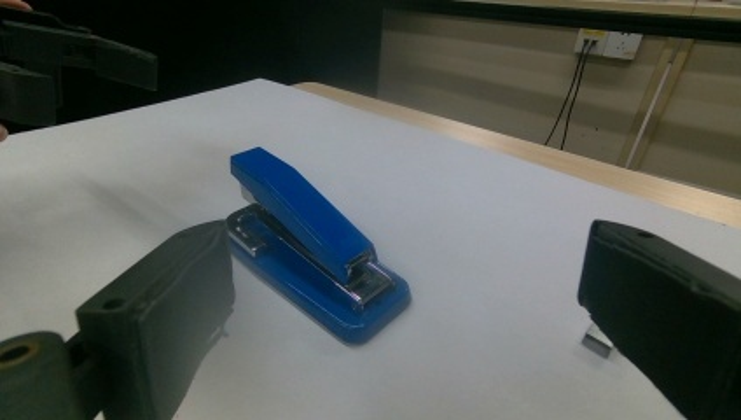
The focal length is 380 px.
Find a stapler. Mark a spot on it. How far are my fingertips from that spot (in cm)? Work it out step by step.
Where the fingertips would meet: at (400, 231), depth ≈ 11.2 cm
Stapler: at (301, 245), depth ≈ 22.1 cm
Forward = object depth - fingertip depth = 22.1 - 11.2 = 10.9 cm
Right of the fingertips ≈ -4.9 cm
Down from the fingertips ≈ 1.5 cm
Straight-line distance = √(forward² + right² + down²) = √(10.9² + (-4.9)² + 1.5²) = 12.0 cm
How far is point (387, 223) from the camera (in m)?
0.280
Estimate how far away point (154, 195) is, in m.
0.311
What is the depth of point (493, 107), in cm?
144.2
